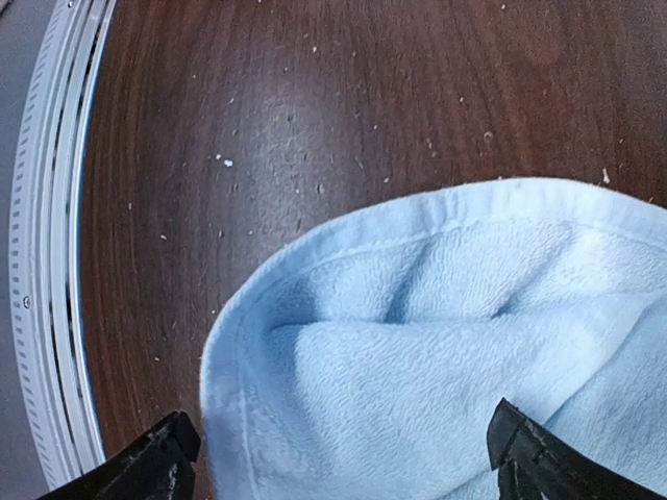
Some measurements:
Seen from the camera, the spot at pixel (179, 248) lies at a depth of 161 millimetres.
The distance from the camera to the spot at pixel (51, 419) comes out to 197 millimetres.
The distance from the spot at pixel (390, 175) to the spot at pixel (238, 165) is 69 millimetres.
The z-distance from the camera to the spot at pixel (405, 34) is 132 millimetres.
